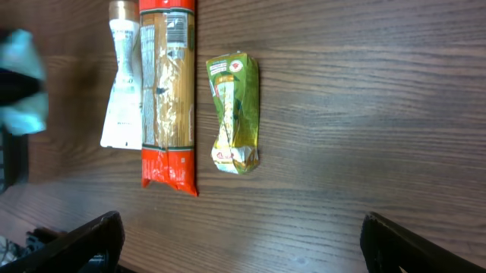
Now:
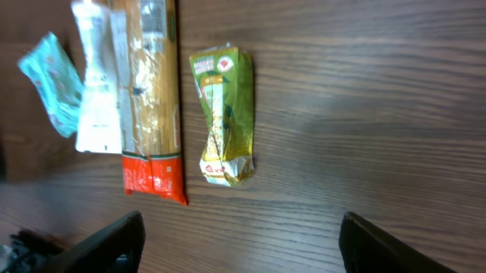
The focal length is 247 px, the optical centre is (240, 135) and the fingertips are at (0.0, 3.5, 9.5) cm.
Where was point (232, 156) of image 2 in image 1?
[240, 144]
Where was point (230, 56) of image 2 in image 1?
[240, 59]
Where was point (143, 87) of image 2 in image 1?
[164, 87]
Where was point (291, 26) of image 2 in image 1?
[291, 38]
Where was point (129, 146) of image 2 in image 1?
[149, 139]
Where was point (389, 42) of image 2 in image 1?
[371, 48]
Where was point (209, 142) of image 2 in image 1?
[220, 131]
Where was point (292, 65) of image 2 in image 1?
[292, 69]
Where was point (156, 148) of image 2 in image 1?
[173, 140]
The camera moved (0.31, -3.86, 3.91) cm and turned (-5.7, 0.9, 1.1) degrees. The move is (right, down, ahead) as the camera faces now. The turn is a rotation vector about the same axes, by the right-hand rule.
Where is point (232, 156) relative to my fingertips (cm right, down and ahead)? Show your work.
Match in image 1: (240, 144)
Lens distortion: small
Corrected for the turn = (240, 144) rotated by (5.7, -0.9, -1.1) degrees = (236, 119)
Parallax in y = 119 - 156 = -37 px
Pixels from centre = 119 - 135 = -16 px
Depth = (focal length * move down - pixels from centre * move ahead) / parallax = (247 * (-3.86) - (-16) * 3.91) / (-37) = (-953.42 - (-62.56)) / (-37) = -890.86 / (-37) = 24.1 cm
Right of the camera = (x - centre x) * depth / focal length = (232 - 240) * 24.1 / 247 = -0.8 cm
Down from the camera = (y - centre y) * depth / focal length = (156 - 135) * 24.1 / 247 = 2.0 cm
Offset = (right, down, depth) - fingertips = (-0.8, 2.0, 24.1) - (0.0, 3.5, 9.5) = (-0.8, -1.5, 14.6) cm
Between the fingers? no
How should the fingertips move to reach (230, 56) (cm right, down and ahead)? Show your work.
Match in image 1: (240, 59)
Lens distortion: small
Corrected for the turn = (240, 59) rotated by (5.7, -0.9, -1.1) degrees = (234, 31)
Parallax in y = 31 - 56 = -25 px
Pixels from centre = 31 - 135 = -104 px
Depth = (focal length * move down - pixels from centre * move ahead) / parallax = (247 * (-3.86) - (-104) * 3.91) / (-25) = (-953.42 - (-406.64)) / (-25) = -546.78 / (-25) = 21.9 cm
Right of the camera = (x - centre x) * depth / focal length = (230 - 240) * 21.9 / 247 = -0.9 cm
Down from the camera = (y - centre y) * depth / focal length = (56 - 135) * 21.9 / 247 = -7.0 cm
Offset = (right, down, depth) - fingertips = (-0.9, -7.0, 21.9) - (0.0, 3.5, 9.5) = (-0.9, -10.5, 12.4) cm
Between the fingers? no
